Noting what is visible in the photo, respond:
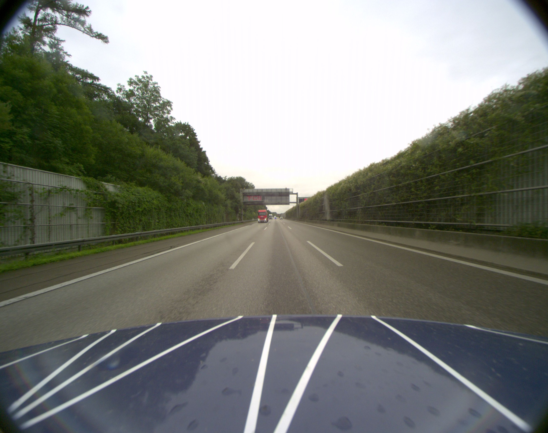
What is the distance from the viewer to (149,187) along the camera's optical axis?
19178 mm

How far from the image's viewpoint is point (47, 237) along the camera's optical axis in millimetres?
10032

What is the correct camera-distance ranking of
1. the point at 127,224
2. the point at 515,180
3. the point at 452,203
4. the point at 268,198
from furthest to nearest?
the point at 268,198 > the point at 127,224 > the point at 452,203 > the point at 515,180

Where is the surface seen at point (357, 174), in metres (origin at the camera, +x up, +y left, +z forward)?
(3.63, -6.74, 15.73)

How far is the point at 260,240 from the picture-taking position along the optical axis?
13.8 m

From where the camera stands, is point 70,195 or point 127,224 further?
point 127,224

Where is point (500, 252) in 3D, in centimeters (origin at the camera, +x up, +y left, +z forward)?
(-92, -605, 517)

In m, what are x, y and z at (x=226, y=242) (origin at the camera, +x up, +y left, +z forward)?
(-1.62, 3.35, 13.17)

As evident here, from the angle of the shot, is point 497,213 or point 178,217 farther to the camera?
point 178,217

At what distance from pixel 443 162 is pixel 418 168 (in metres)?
0.86

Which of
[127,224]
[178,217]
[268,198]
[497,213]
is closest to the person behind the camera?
[497,213]

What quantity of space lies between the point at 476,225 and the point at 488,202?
86 cm

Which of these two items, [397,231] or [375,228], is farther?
[375,228]

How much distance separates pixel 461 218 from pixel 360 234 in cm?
649

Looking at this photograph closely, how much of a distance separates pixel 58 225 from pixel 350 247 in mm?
15609

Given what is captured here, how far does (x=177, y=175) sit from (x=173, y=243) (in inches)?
538

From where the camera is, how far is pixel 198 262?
7.38 metres

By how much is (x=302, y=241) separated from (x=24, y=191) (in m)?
14.3

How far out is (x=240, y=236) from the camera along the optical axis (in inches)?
674

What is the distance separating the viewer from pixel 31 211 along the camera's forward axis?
9214mm

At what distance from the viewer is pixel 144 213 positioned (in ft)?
54.3

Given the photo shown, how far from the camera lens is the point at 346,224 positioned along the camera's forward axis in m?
16.6

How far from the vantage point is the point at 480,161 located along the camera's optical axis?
640 centimetres
